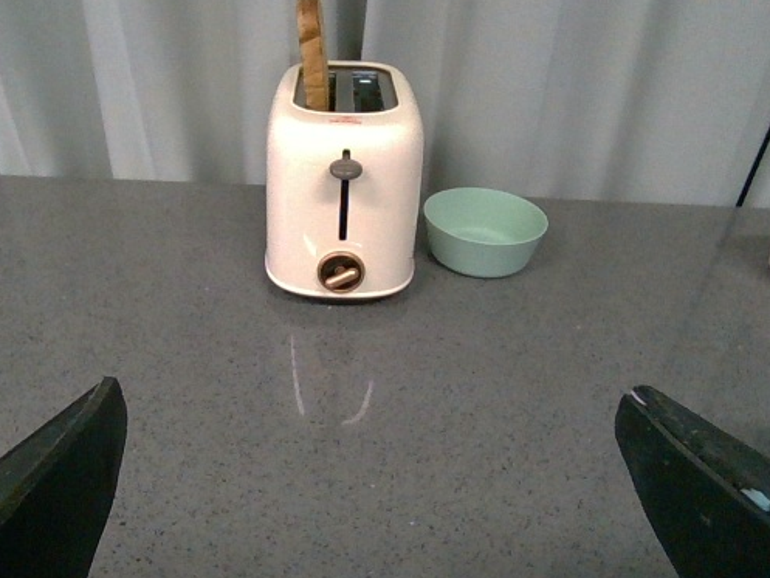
- The cream toaster @ (344, 165) within 20 cm of the fingers' ends?
- Nope
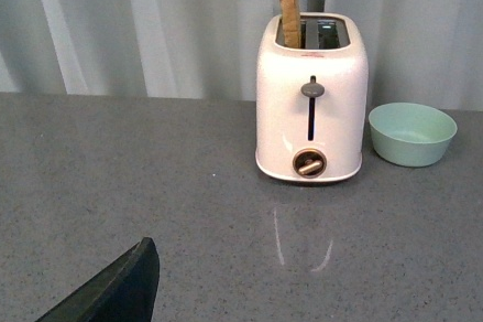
- The cream toaster @ (310, 88) within 20 cm of the fingers' ends?
- Nope
